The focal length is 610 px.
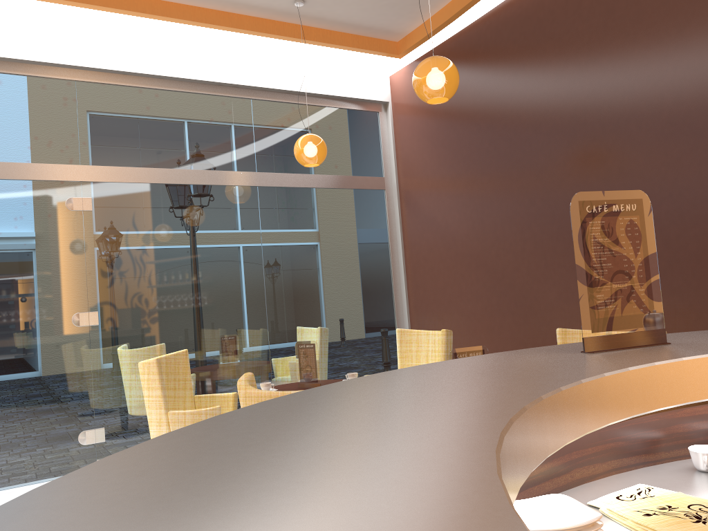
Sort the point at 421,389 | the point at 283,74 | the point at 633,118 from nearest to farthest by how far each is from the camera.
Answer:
the point at 421,389, the point at 633,118, the point at 283,74

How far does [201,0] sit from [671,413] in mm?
5153

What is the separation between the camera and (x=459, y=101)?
6.01m

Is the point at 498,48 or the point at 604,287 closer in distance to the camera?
the point at 604,287

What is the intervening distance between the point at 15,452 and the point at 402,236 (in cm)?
424

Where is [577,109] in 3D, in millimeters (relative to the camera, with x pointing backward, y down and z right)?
(-4711, -1198, 1719)

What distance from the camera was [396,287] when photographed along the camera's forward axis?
692cm

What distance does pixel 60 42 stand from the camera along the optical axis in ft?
17.3

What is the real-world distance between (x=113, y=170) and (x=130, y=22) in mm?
1309

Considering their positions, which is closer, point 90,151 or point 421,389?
point 421,389

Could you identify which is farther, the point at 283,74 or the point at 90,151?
the point at 283,74

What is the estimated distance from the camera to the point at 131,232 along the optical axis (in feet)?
18.1

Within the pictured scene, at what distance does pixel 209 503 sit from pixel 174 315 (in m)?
5.30

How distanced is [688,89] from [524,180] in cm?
164

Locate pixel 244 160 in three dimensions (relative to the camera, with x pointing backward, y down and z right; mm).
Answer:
(-6135, -1048, -1097)

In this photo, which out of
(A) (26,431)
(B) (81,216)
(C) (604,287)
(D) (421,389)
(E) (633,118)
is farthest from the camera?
(B) (81,216)

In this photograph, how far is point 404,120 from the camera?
6.82 meters

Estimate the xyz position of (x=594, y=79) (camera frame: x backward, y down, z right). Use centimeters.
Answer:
(-455, -138, 178)

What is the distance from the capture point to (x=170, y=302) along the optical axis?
18.5ft

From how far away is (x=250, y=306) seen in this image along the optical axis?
6.03 m

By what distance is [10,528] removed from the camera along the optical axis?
0.55 m

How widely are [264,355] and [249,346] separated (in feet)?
0.60

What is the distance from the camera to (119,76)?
5585 mm
